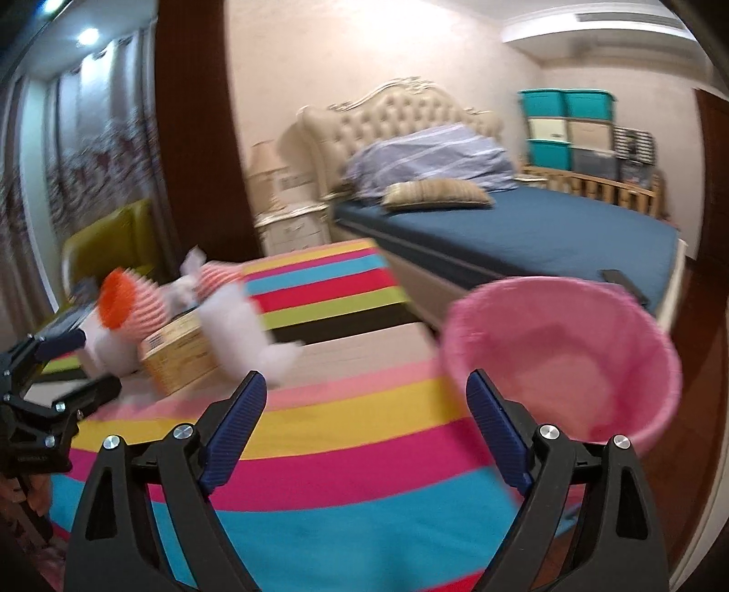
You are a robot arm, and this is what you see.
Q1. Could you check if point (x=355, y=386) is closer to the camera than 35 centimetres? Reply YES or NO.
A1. YES.

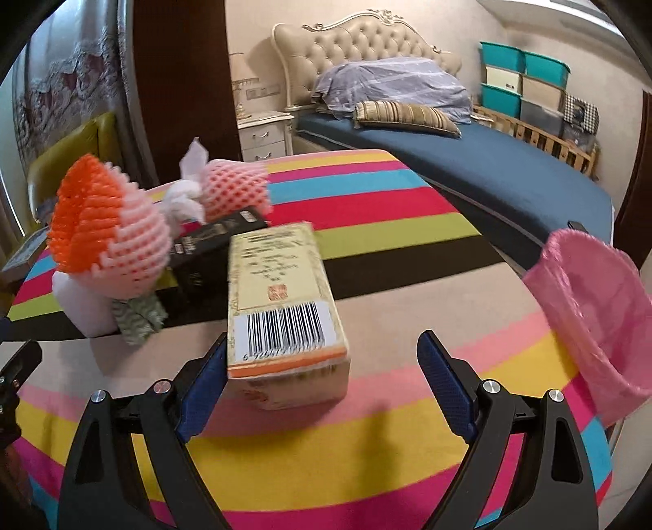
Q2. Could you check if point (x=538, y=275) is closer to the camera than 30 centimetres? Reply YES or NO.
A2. YES.

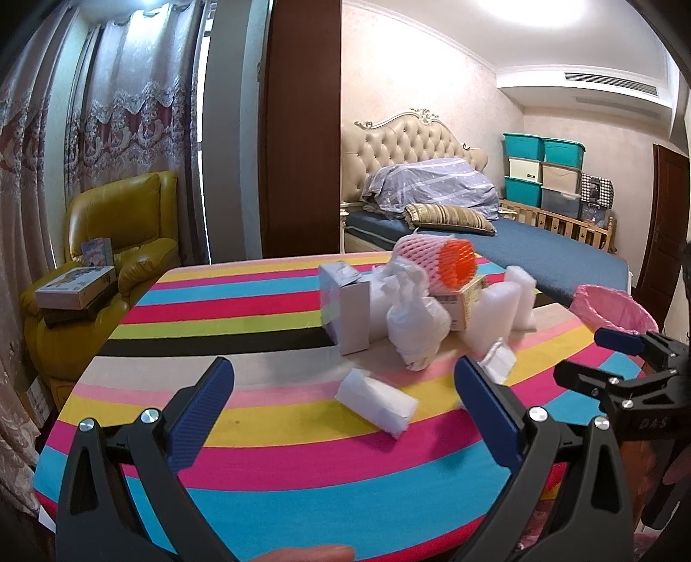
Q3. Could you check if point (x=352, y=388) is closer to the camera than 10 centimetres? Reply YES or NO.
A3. NO.

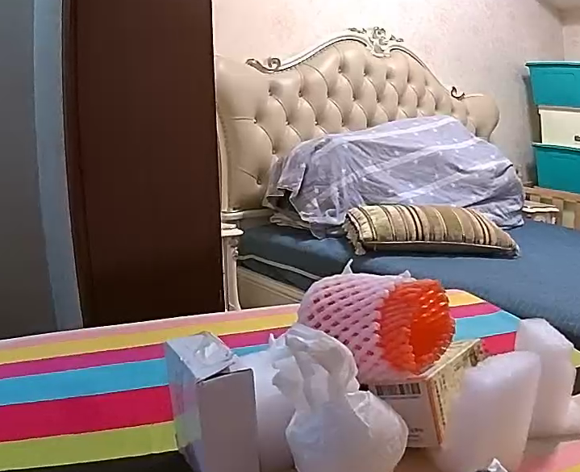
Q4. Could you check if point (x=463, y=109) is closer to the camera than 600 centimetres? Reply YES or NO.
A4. YES.

